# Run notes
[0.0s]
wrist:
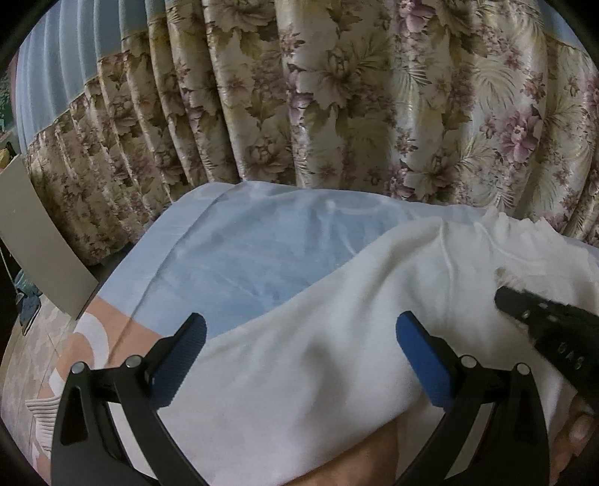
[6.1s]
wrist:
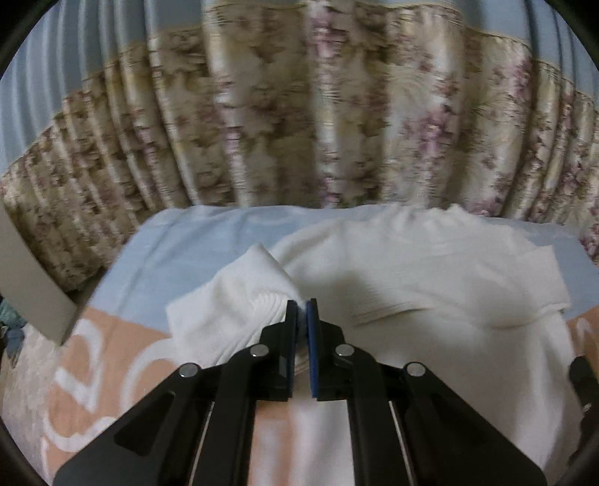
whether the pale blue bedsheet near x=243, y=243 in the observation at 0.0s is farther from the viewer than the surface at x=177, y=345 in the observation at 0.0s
Yes
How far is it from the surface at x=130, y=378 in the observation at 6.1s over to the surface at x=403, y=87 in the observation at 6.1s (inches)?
Approximately 26.3 inches
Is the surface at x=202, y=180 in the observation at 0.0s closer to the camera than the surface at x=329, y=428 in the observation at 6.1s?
No
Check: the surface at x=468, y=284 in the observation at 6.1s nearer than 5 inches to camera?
No
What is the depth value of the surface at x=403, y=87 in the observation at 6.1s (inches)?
Approximately 14.8 inches
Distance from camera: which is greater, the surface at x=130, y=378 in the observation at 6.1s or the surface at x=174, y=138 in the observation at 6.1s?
The surface at x=174, y=138 in the observation at 6.1s
